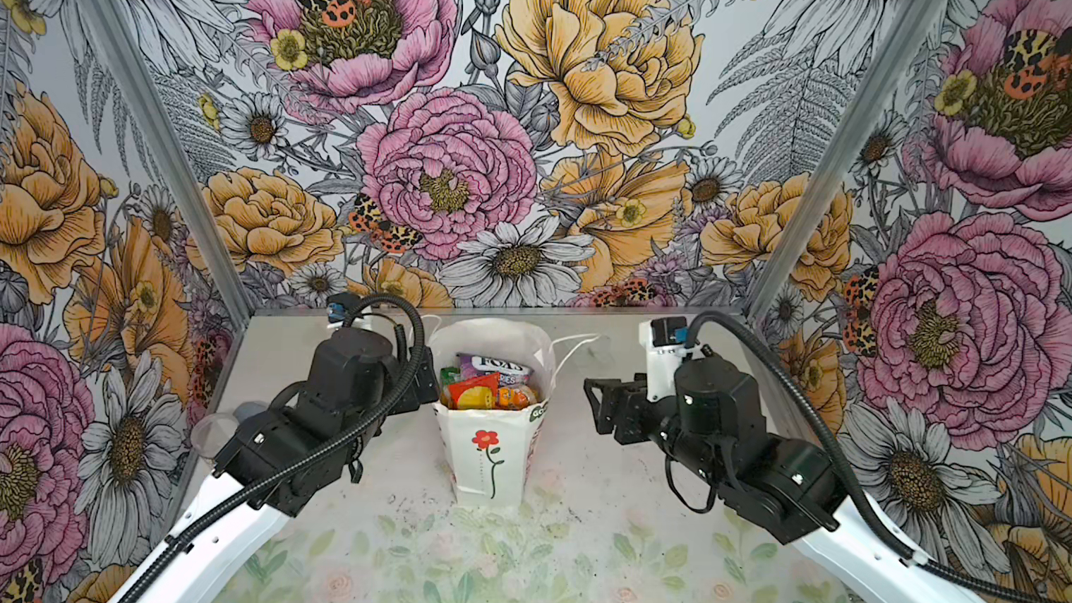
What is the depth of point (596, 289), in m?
1.238
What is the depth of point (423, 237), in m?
1.114
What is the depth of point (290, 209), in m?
1.057
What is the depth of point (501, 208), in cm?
106.3
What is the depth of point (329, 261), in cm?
115.8
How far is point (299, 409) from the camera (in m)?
0.492
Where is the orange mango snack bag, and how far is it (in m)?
(508, 397), 0.826 m
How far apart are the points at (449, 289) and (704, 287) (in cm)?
59.1
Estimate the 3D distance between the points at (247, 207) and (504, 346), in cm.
58.8
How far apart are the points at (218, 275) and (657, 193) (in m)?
0.915
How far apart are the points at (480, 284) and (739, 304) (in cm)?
62.0
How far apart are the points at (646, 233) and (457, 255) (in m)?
0.397
